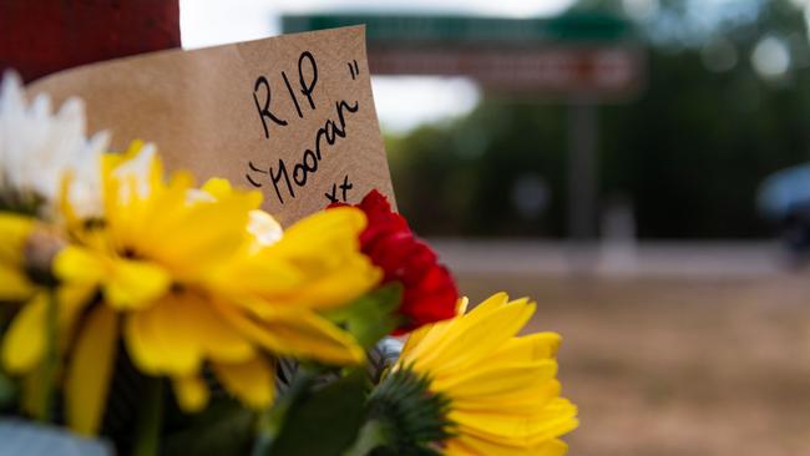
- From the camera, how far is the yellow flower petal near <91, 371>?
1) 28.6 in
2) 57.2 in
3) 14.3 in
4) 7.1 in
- 1)
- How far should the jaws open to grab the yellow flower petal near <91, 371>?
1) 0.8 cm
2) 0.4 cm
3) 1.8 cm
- 3)
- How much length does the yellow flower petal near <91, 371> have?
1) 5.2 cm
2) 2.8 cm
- 1)
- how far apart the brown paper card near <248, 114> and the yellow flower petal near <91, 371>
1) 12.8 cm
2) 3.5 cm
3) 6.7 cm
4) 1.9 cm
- 1)
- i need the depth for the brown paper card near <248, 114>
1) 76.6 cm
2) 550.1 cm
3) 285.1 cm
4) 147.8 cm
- 1)
